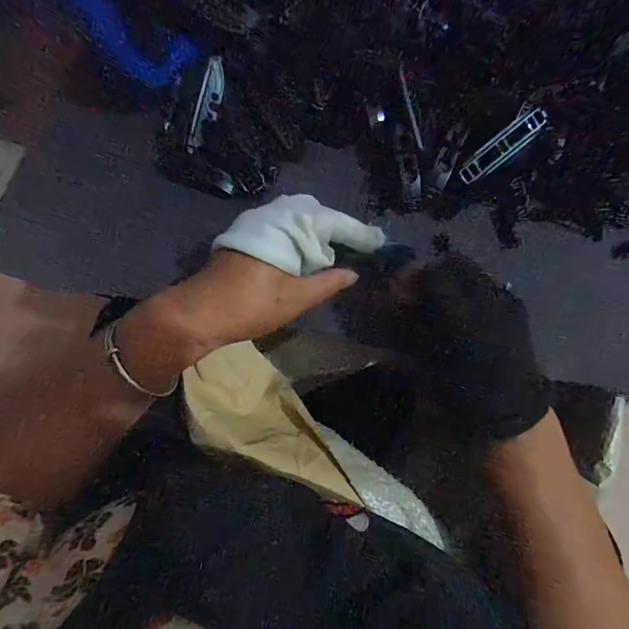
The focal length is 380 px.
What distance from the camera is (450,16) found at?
0.32 m

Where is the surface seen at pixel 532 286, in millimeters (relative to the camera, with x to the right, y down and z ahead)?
(184, -24, 318)

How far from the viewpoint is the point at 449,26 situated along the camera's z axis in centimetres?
31.7

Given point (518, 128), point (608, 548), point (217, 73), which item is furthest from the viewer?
point (217, 73)

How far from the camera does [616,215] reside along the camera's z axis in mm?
301

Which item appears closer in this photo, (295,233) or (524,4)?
(295,233)

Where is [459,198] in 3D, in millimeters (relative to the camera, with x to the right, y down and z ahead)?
(118, -94, 305)

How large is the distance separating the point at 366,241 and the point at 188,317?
0.427 ft

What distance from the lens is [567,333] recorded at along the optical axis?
31.6 cm

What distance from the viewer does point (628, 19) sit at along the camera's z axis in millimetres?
298

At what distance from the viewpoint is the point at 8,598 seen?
170 millimetres

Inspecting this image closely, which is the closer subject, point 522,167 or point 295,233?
point 295,233

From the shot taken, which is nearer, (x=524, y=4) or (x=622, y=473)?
(x=524, y=4)

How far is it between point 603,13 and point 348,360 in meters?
0.36

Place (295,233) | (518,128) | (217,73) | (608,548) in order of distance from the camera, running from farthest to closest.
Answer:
1. (217,73)
2. (518,128)
3. (608,548)
4. (295,233)

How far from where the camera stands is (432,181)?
1.007 feet

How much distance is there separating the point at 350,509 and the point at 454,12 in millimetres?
401

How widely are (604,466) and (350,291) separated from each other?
24.7cm

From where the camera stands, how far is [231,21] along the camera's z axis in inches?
12.44

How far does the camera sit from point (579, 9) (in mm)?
306

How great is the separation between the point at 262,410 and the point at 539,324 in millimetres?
269

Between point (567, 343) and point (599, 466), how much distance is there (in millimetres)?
97

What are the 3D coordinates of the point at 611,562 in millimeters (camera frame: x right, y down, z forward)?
(194, 162, 250)
